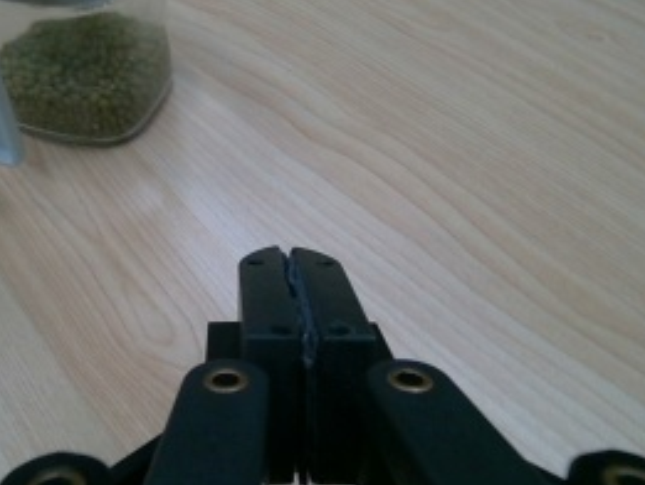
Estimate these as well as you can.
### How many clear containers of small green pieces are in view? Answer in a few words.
just one

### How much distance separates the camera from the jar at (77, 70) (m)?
0.206 m.

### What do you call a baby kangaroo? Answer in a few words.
a joey

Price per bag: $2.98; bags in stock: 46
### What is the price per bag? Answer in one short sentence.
The price per bag is $2.98.

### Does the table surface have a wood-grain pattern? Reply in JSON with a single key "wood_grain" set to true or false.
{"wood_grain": true}

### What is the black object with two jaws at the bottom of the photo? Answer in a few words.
a robot gripper

